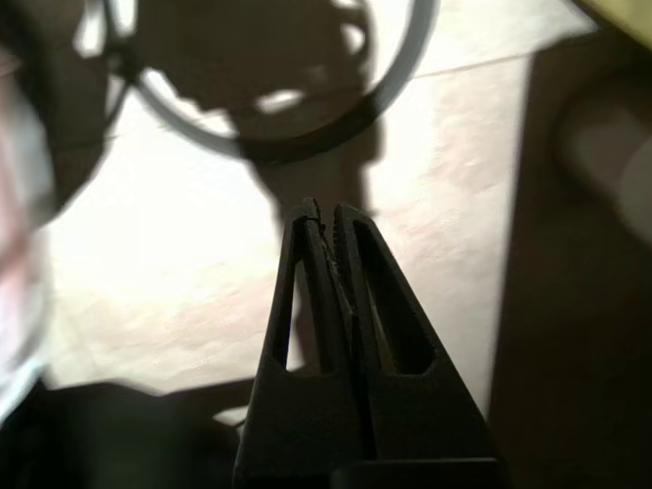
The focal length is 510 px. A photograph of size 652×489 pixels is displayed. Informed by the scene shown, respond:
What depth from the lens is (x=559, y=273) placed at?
0.61 m

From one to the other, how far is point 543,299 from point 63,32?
0.57 meters

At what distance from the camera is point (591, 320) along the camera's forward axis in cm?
66.8

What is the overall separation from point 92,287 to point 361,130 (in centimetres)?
28.6

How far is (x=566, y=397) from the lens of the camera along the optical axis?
2.447 ft

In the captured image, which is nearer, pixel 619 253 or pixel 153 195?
pixel 153 195

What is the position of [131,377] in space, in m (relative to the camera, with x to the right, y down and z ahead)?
(-0.209, 0.142, 0.532)

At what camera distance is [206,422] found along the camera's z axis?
600 mm

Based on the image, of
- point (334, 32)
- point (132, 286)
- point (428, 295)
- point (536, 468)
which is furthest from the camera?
point (536, 468)

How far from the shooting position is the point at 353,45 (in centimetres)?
40.4

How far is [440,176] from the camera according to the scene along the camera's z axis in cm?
49.6

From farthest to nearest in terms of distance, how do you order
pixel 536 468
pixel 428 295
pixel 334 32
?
pixel 536 468 > pixel 428 295 > pixel 334 32

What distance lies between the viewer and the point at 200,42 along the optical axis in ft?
1.22

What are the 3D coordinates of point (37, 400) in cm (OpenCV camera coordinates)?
(-30.6, 16.5, 51.6)

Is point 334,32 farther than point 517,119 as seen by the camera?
No

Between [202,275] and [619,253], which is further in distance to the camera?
[619,253]

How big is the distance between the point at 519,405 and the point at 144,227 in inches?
22.80

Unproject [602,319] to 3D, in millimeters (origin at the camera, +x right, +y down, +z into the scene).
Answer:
(352, 96, 672)

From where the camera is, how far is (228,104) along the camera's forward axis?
1.327ft

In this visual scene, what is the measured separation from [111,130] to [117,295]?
0.538ft

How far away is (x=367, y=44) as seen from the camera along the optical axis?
1.334ft

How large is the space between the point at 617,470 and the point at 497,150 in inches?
26.04

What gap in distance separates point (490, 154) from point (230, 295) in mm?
290
